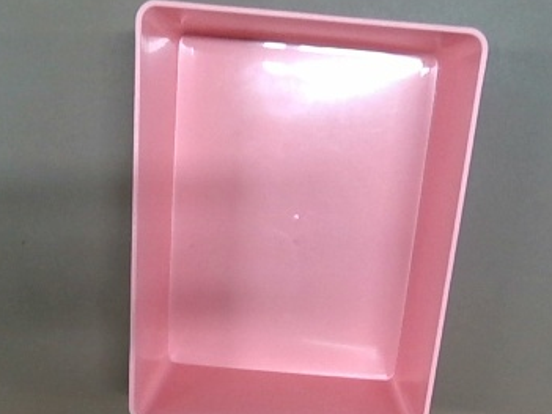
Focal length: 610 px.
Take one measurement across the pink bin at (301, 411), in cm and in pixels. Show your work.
Actual size ≈ 24.6 cm
Edge pixels: (133, 211), (456, 240)
Size in the image = √((456 − 133)² + (240 − 211)²) = 324 px
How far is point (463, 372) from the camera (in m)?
0.589
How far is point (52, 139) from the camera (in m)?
0.537
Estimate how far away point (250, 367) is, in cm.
59.3
